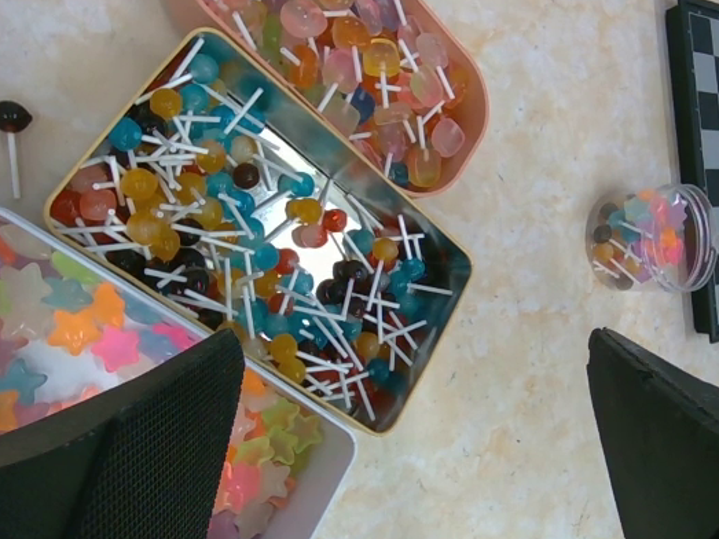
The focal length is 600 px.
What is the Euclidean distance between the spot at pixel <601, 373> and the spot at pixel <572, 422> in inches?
13.5 in
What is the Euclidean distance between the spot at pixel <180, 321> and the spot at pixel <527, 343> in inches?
10.3 in
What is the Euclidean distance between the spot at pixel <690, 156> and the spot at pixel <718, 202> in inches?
2.1 in
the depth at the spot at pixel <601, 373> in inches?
5.2 in
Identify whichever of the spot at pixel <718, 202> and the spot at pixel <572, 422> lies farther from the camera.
the spot at pixel <718, 202>
